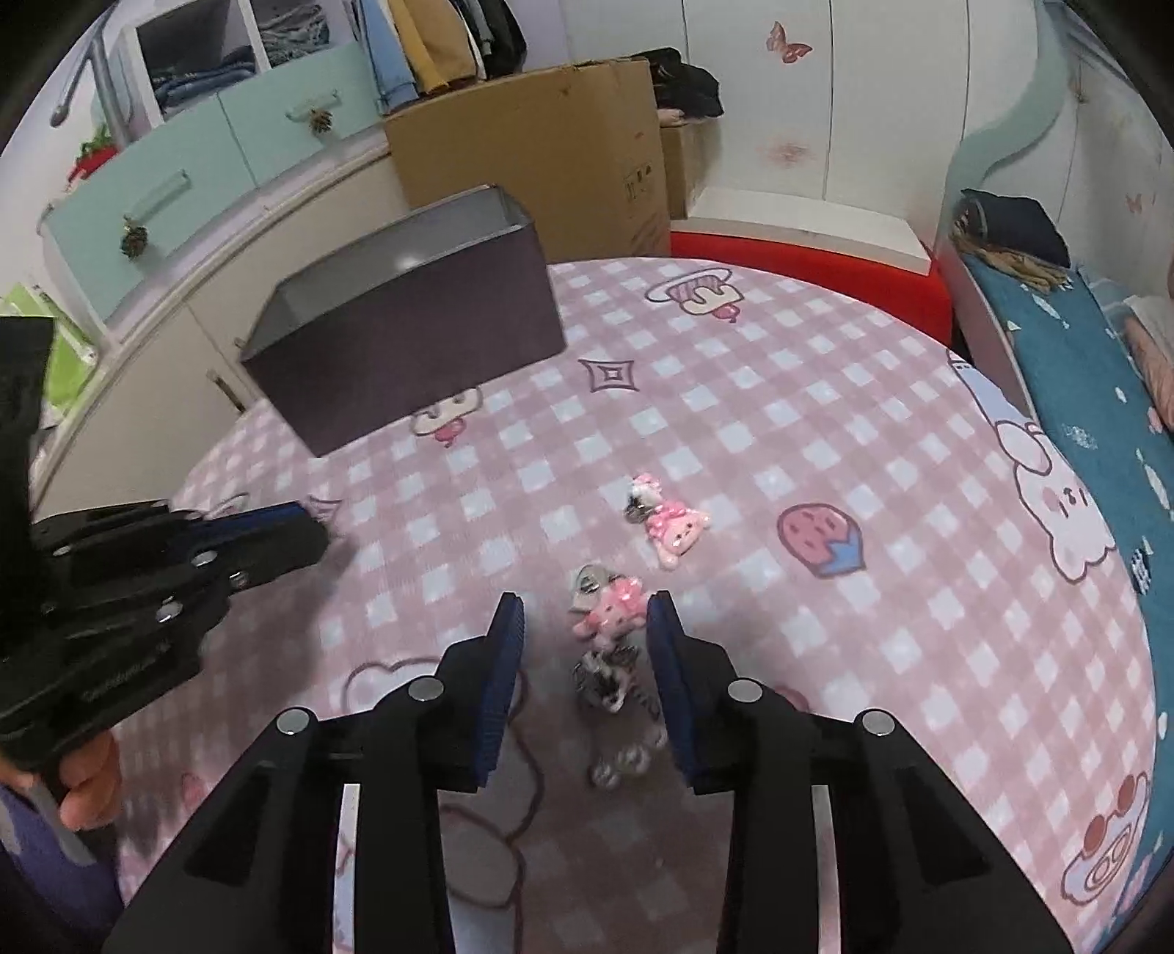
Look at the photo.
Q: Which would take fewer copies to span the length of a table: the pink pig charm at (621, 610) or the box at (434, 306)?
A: the box
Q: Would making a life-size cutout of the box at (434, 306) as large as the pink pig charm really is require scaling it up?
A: no
